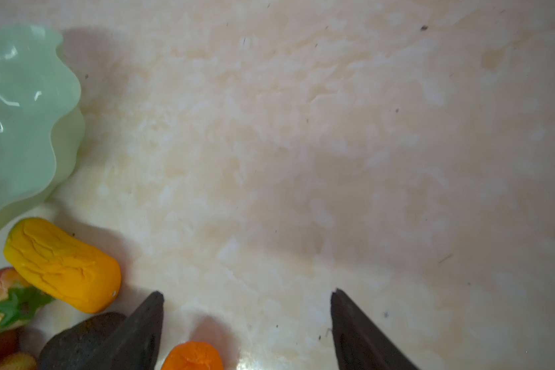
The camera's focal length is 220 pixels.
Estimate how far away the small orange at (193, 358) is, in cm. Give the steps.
Physical size ≈ 4.0 cm
Edge pixels: (166, 358), (220, 358)
Size in the image = 220 - 166 = 54 px
Depth = focal length × physical size / size in the image = 220 × 4.0 / 54 = 16.3 cm
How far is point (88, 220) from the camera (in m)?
0.240
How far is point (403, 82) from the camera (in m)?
0.200
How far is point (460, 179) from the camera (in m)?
0.174
